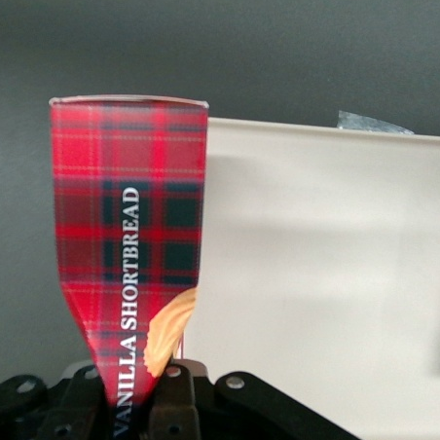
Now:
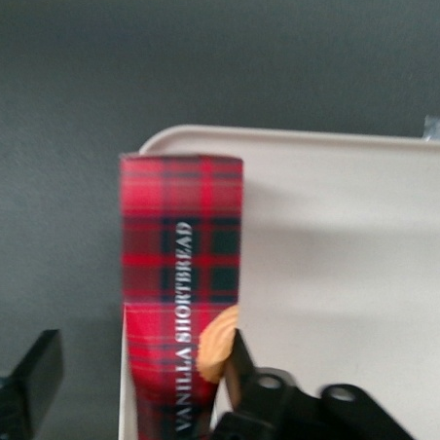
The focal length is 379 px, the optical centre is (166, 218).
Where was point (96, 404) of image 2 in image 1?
hidden
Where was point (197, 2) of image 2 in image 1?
[163, 15]
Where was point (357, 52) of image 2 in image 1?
[287, 58]
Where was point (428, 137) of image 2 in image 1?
[341, 127]
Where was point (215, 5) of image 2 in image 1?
[178, 18]
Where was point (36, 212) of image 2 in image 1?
[34, 179]
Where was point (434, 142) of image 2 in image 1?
[344, 131]
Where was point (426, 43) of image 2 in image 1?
[340, 54]
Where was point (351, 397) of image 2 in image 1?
on the gripper
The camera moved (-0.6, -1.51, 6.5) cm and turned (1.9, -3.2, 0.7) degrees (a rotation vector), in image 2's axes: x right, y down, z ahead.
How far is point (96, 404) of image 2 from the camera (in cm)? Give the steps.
Same point in image 1: hidden, so can't triangulate
Depth ~ 23.5 cm
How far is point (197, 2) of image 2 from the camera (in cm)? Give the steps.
Same point in image 1: (163, 15)
Lens distortion: small
Corrected for the turn = (163, 15) rotated by (-1.9, 3.2, -0.7) degrees = (182, 31)
Parallax in y = 31 - 2 = 29 px
Pixels from centre = 31 - 218 = -187 px
Depth = (focal length * move down - pixels from centre * move ahead) / parallax = (379 * (-1.51) - (-187) * 6.5) / 29 = (-572.29 - (-1215.5)) / 29 = 643.21 / 29 = 22.2 cm
